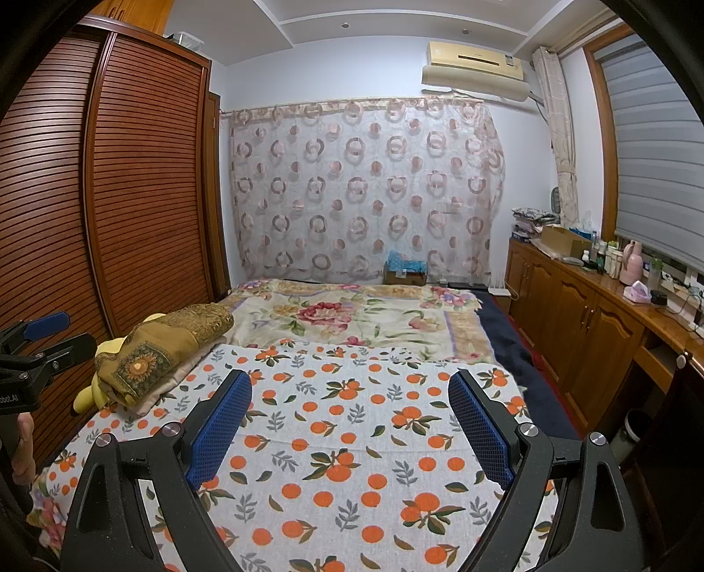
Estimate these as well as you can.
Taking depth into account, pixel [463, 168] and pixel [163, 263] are 6.6 ft apart.
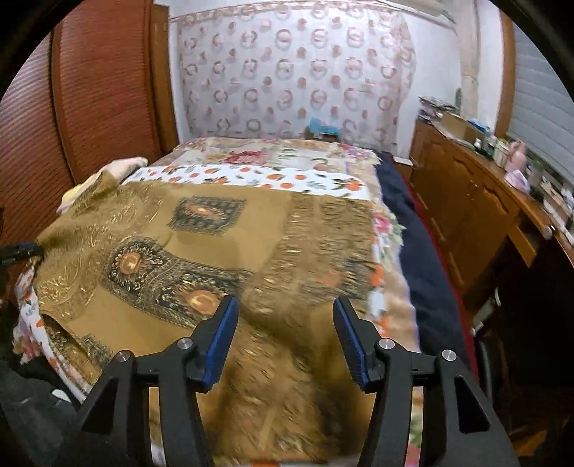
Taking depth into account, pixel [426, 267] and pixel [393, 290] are 0.6 ft apart.
